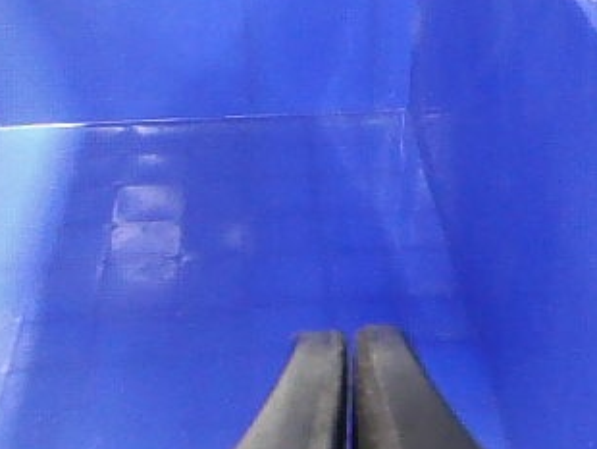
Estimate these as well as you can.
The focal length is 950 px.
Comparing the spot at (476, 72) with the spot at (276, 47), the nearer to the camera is the spot at (476, 72).
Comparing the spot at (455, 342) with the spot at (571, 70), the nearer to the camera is the spot at (571, 70).
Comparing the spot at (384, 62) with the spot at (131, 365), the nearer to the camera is the spot at (131, 365).
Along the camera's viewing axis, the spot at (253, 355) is 386 mm out.
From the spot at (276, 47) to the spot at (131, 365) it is 202 mm.
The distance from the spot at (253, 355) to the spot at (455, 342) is 82 mm.
